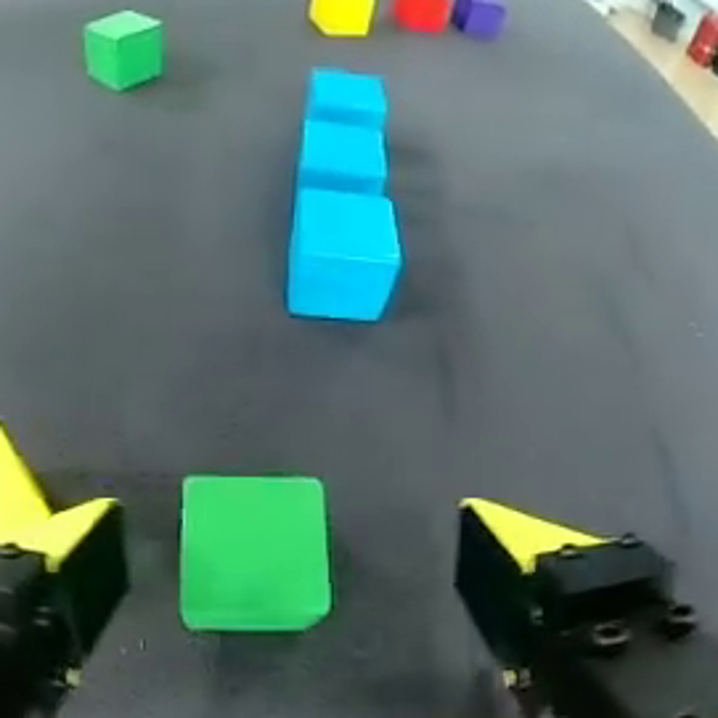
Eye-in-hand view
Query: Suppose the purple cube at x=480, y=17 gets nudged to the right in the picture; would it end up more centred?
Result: no
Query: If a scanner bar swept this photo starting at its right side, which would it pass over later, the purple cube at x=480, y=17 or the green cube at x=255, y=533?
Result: the green cube
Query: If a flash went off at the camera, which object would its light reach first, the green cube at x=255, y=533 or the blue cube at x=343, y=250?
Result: the green cube
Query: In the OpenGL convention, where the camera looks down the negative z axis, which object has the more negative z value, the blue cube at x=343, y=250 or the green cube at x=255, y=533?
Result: the blue cube
